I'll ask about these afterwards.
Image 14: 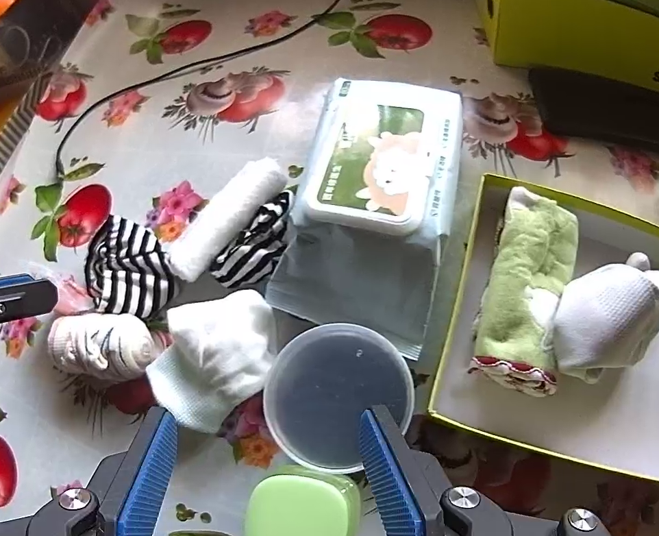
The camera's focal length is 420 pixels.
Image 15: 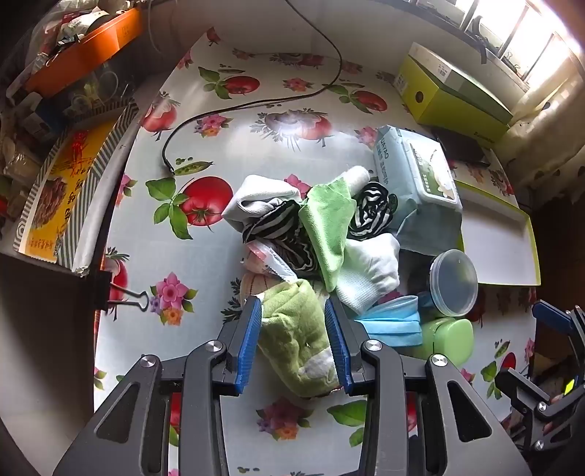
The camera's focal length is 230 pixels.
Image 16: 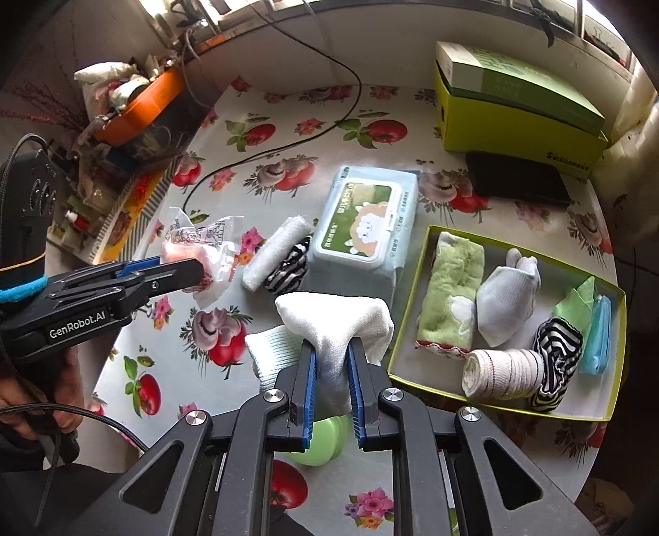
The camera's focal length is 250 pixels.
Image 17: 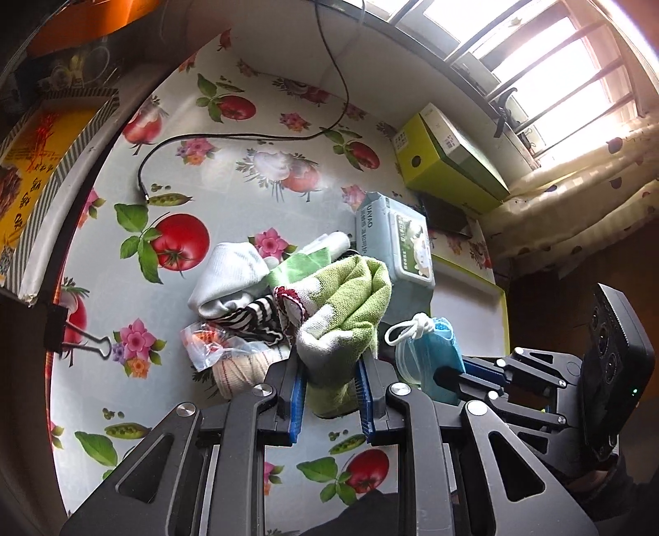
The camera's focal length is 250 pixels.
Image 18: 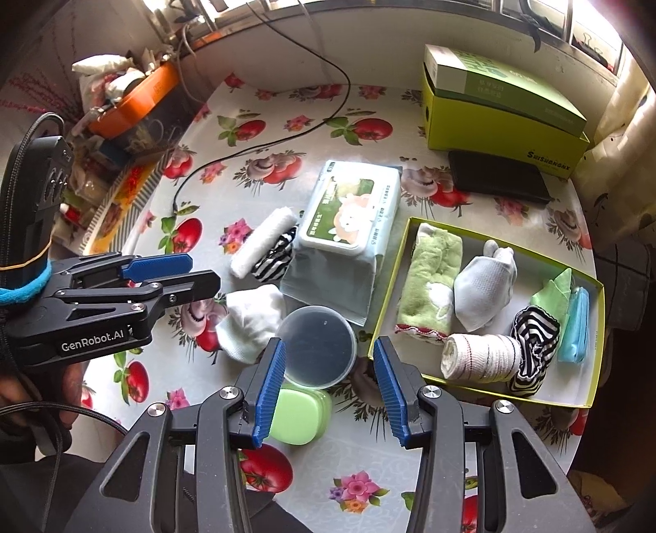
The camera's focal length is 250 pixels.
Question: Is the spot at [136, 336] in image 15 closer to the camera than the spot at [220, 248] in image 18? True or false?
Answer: True

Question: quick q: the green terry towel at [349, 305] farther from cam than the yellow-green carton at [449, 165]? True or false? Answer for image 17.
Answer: False

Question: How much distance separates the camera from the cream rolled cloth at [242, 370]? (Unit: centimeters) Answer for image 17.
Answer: 19.6

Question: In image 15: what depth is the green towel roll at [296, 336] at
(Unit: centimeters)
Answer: 15.3

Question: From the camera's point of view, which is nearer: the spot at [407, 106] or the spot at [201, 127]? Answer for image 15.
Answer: spot at [201, 127]

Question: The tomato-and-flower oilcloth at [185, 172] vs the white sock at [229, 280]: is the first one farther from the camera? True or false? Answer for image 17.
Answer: True

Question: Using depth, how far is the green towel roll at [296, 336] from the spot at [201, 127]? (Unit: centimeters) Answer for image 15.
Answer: 31.5

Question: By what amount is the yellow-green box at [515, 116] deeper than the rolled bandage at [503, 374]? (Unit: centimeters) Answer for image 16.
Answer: 4.7

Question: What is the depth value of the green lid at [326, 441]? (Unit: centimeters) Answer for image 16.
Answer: 16.9

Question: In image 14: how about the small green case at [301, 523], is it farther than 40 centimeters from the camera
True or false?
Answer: False

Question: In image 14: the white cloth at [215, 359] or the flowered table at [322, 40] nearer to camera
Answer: white cloth

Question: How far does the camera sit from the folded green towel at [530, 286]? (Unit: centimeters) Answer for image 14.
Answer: 21.7

